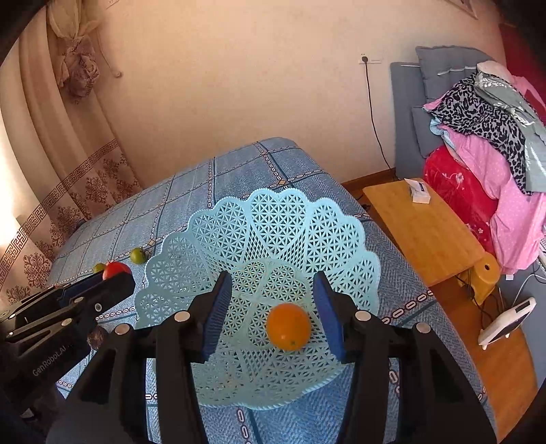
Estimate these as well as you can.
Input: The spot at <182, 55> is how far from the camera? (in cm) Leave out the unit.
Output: 74.1
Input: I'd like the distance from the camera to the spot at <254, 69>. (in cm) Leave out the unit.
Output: 87.5
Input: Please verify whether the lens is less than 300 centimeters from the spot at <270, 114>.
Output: yes
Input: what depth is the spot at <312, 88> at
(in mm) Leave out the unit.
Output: 984
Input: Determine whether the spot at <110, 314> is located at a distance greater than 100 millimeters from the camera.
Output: yes
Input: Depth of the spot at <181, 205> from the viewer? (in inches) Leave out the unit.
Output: 15.4
